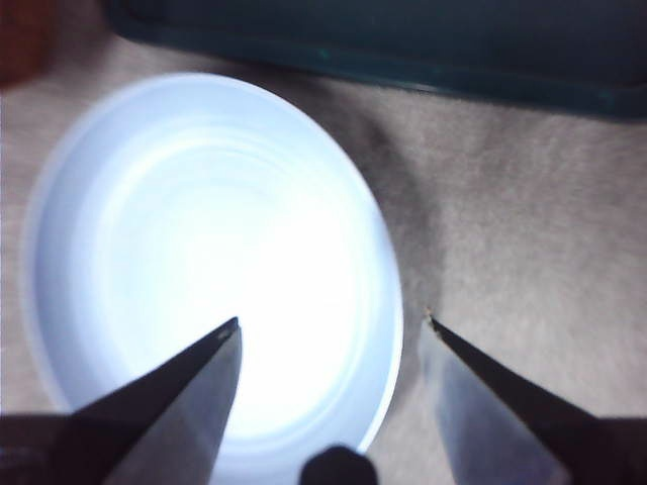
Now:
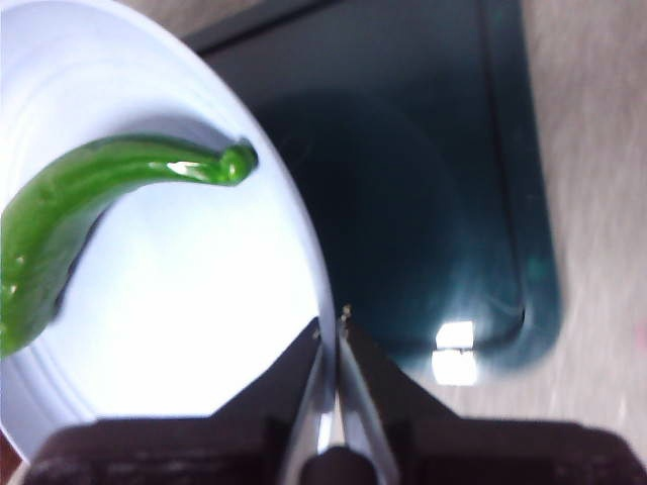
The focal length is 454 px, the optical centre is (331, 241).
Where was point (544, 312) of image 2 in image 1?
out of view
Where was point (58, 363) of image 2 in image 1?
out of view
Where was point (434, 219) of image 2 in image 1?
out of view
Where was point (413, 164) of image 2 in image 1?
out of view
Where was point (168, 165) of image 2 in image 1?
out of view
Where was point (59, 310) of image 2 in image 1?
out of view
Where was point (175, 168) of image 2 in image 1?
out of view
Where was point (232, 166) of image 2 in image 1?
out of view
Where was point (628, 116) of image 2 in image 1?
out of view
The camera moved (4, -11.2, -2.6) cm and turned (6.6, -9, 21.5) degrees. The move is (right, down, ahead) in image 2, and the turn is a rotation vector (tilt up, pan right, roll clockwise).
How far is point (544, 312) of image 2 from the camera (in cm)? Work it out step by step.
Same point in image 1: out of view, so can't triangulate
Depth ~ 16.8 cm
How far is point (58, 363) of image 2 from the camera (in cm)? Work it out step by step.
Same point in image 1: out of view, so can't triangulate
Depth ~ 20.6 cm
